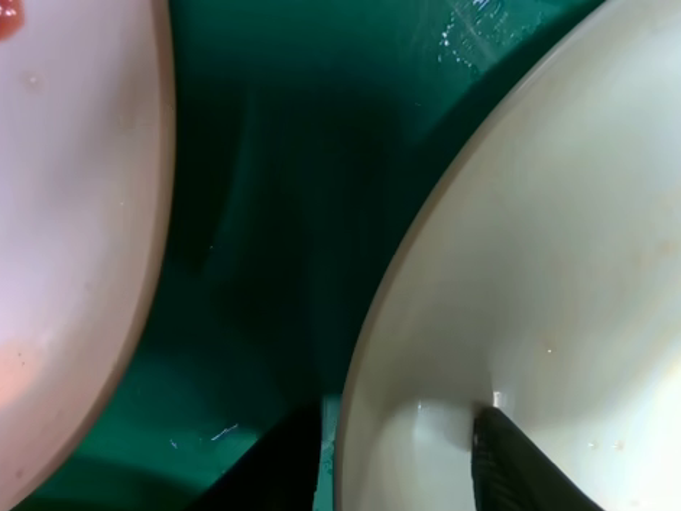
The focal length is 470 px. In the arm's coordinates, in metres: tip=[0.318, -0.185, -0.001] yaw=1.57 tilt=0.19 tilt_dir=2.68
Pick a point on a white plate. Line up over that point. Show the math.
White plate: pixel (618, 296)
Spot straight below the gripper: (392, 428)
Gap right in the picture ~ 0.045 m
Gap up in the picture ~ 0.027 m
Picture right, in the arm's axes = (cos(yaw), sin(yaw)) = (cos(1.57), sin(1.57)) = (0.001, 1.000)
Picture up, in the arm's axes = (-sin(yaw), cos(yaw)) = (-1.000, 0.001)
Move = gap right * picture right + gap up * picture up = 0.045 * (0.001, 1.000) + 0.027 * (-1.000, 0.001) = (-0.027, 0.045) m
Goal = tip + move = (0.318, -0.185) + (-0.027, 0.045) = (0.291, -0.140) m
Length of the move = sqrt((-0.027)**2 + 0.045**2) = 0.052 m
Lined up before the move (within 0.02 m)? 0.052 >= 0.02, so no
